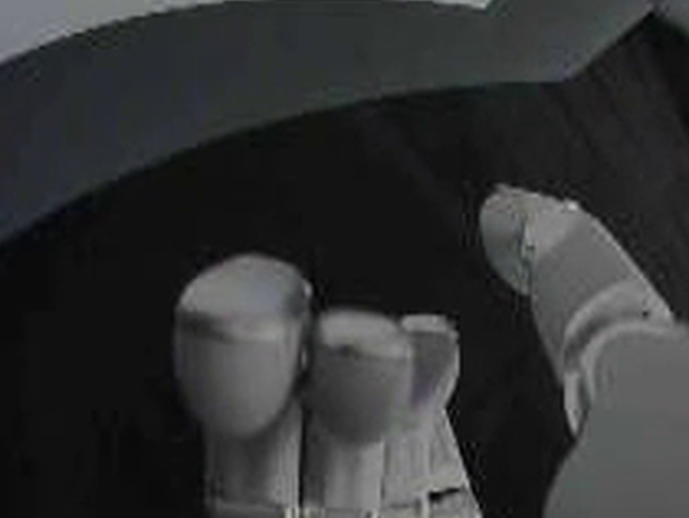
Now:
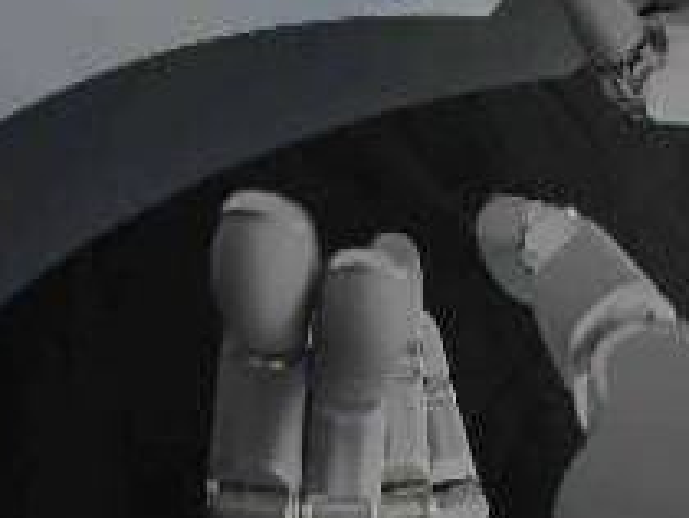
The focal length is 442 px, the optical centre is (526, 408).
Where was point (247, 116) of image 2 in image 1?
[236, 88]
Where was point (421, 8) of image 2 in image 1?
out of view
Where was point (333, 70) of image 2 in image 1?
[323, 49]
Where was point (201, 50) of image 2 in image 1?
[190, 18]
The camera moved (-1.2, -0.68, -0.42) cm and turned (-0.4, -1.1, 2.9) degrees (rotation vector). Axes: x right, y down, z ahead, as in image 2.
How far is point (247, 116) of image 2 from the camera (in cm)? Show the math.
In image 1: (236, 88)
Lens distortion: too large to triangulate
Estimated depth ~ 22.4 cm
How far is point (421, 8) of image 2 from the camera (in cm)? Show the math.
In image 1: out of view, so can't triangulate
Estimated depth ~ 26.3 cm
